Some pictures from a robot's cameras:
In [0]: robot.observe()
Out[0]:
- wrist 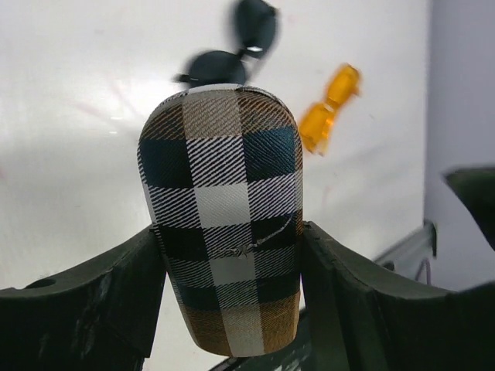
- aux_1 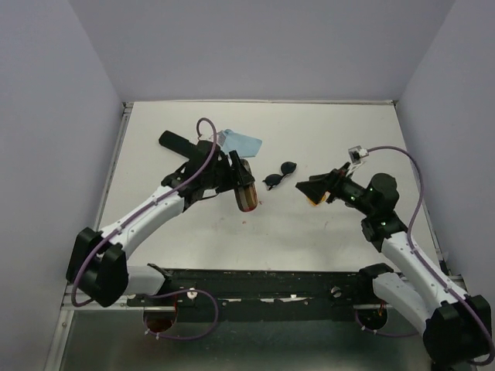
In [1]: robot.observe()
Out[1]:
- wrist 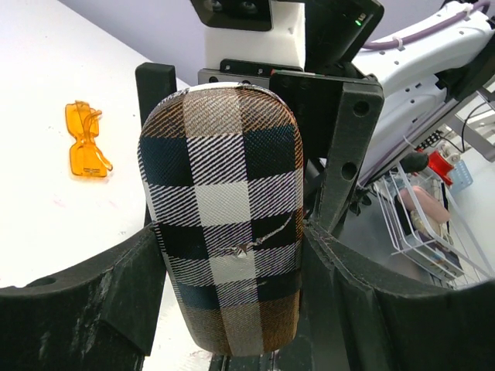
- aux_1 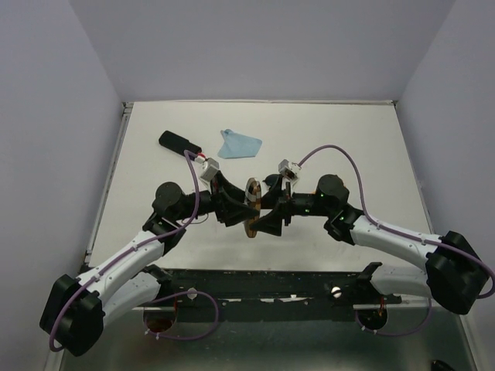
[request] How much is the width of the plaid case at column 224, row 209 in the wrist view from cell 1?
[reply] 58 millimeters
